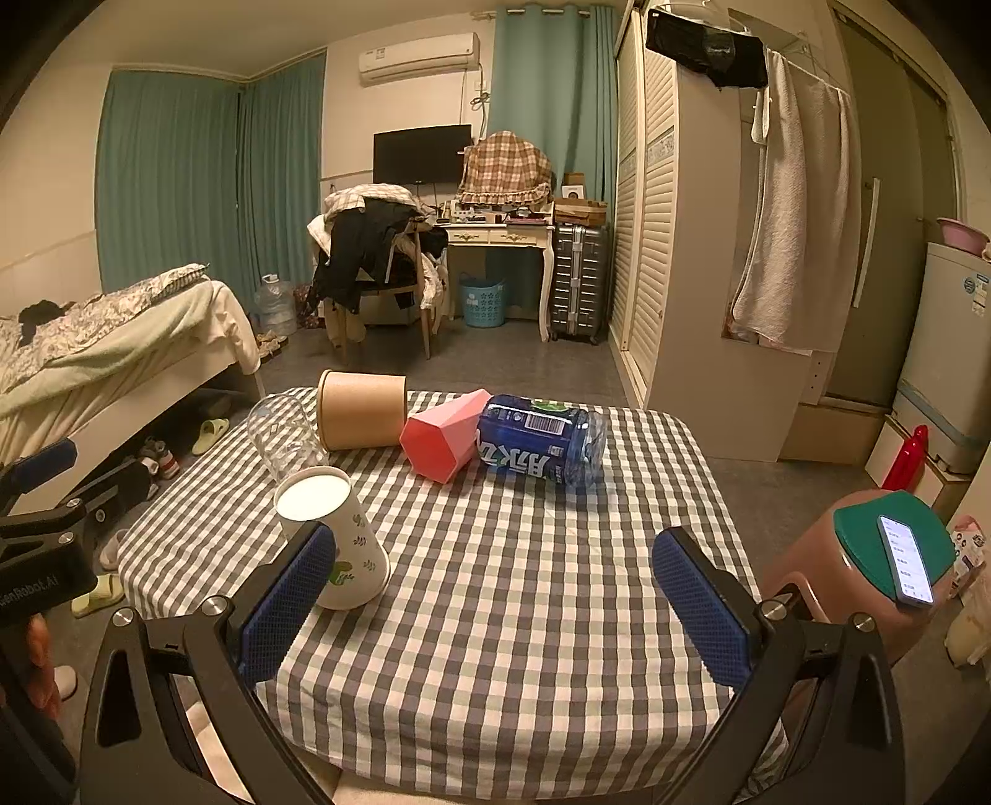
Question: How broad is the blue bottle near 534,437? Use centimetres. Tell me briefly.
Answer: Somewhere near 7 centimeters.

Question: What's the end-to-end length of the blue bottle near 534,437? Use centimetres. Tell me briefly.
Answer: around 11 centimeters

Question: Is the white paper cup near 314,493 or the blue bottle near 534,437 the nearer one? Tell me briefly.
Answer: The closer one is the white paper cup.

Question: If you measured straight from the blue bottle near 534,437 to the white paper cup near 314,493 with a ruler, what would you get? Use centimetres. Tell me briefly.
Answer: About 18 centimeters, straight-line.

